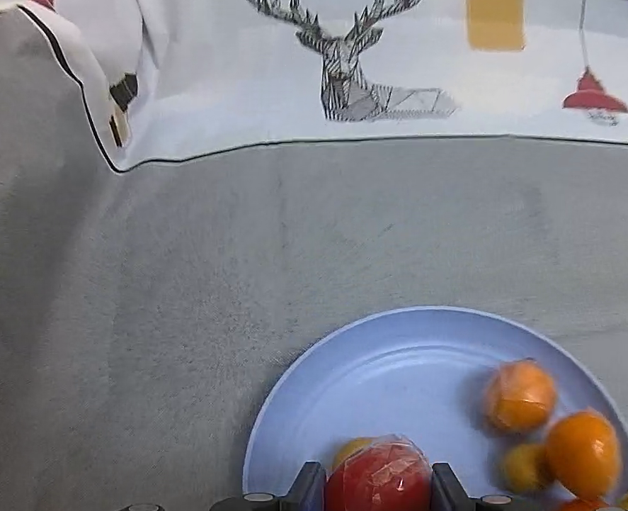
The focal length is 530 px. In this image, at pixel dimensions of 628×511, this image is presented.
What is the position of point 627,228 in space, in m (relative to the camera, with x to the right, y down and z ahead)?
(0.246, -0.030, 0.367)

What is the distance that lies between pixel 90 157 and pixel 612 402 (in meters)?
0.396

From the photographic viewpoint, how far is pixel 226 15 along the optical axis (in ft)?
1.548

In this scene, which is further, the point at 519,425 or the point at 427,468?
the point at 519,425

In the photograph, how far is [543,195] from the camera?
0.391 m

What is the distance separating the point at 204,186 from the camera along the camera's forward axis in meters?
0.409

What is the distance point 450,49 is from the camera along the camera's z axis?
1.623ft

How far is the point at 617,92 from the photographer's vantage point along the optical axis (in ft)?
1.605

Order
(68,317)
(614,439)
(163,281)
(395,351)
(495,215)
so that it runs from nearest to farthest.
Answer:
(614,439) → (395,351) → (68,317) → (163,281) → (495,215)

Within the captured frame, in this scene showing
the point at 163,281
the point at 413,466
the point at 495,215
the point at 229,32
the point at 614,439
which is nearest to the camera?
the point at 413,466

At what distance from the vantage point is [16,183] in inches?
10.81

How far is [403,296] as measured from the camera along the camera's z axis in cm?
32.9

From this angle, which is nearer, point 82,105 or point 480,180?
point 82,105

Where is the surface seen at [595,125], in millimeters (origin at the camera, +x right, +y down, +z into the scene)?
(273, -140, 463)

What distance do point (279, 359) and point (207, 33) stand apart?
1.116ft

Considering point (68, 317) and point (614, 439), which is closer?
point (614, 439)

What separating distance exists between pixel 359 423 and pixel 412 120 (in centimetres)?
29.8

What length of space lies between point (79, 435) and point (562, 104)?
0.510m

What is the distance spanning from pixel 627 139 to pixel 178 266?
1.403 feet

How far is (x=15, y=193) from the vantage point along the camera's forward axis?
0.897ft

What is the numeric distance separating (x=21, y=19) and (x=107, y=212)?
16.7 centimetres

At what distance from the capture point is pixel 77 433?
0.264m

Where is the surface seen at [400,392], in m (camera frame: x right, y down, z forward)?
(0.046, 0.073, 0.273)
